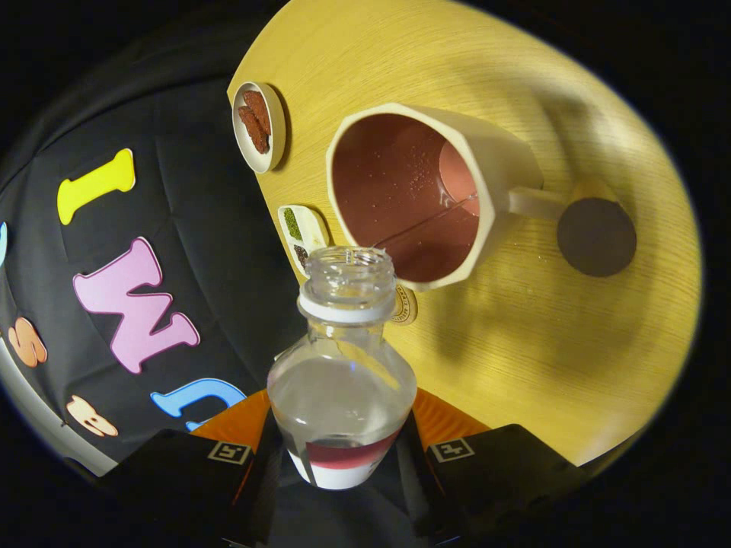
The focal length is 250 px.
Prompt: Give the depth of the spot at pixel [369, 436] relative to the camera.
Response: 7.5 cm

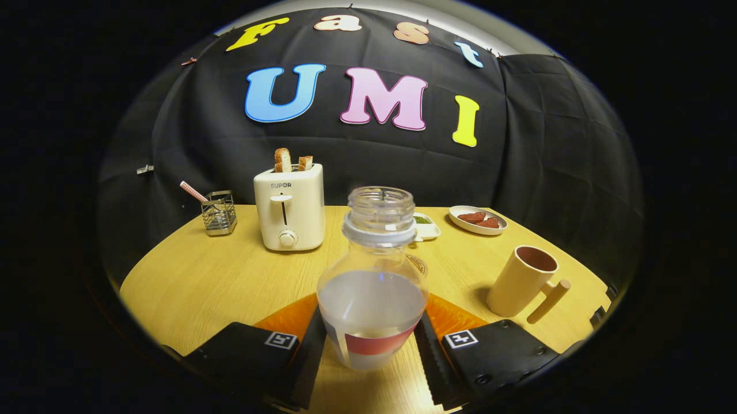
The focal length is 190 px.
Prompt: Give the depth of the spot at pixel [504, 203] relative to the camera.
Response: 95.1 cm

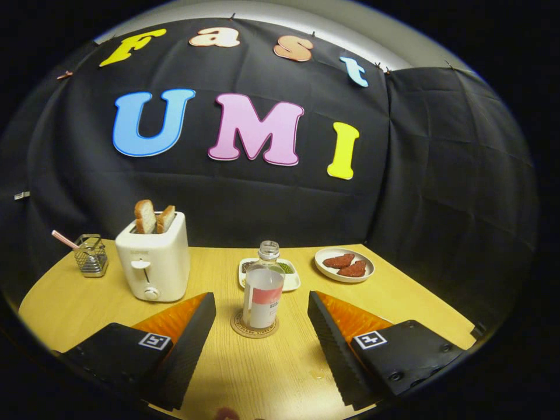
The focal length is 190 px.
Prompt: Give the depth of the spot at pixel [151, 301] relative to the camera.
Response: 27.9 cm

